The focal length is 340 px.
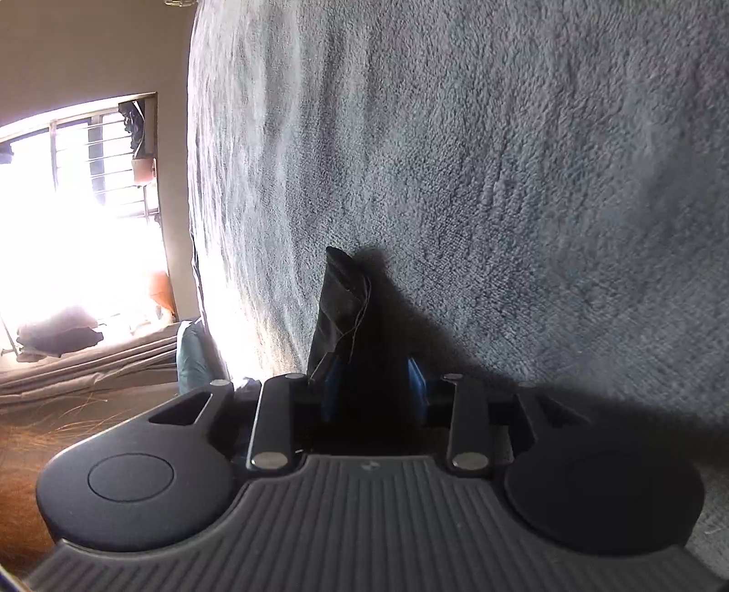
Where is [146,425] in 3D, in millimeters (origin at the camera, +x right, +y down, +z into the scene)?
(-51, 29, 61)

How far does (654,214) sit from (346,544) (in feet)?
0.32

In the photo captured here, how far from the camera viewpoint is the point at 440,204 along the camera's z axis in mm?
130

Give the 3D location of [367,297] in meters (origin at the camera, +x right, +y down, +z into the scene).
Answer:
(-0.002, -0.001, 0.173)

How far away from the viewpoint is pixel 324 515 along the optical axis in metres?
0.04

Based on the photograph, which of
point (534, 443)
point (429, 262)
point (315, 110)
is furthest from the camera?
point (315, 110)

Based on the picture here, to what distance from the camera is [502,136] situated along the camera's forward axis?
0.321 feet

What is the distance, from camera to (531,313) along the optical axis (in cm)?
10.5

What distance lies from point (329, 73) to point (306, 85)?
3.5 centimetres

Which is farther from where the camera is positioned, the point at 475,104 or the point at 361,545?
the point at 475,104

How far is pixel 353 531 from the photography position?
4.2 centimetres

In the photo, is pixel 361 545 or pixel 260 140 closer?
pixel 361 545

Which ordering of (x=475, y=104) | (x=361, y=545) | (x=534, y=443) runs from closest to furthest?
1. (x=361, y=545)
2. (x=534, y=443)
3. (x=475, y=104)

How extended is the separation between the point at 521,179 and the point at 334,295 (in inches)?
4.45

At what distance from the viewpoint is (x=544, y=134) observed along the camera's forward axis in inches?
3.34

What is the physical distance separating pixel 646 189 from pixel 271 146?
0.957 ft

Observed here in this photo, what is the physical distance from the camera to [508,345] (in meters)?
0.12

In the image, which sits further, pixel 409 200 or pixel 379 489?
pixel 409 200

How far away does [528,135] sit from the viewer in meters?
0.09

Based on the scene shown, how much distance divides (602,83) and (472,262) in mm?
80

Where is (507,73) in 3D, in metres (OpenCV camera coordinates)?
(0.045, -0.075, 0.088)

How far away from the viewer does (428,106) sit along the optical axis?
0.12 m

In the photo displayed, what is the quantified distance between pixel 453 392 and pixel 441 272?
5.8 centimetres
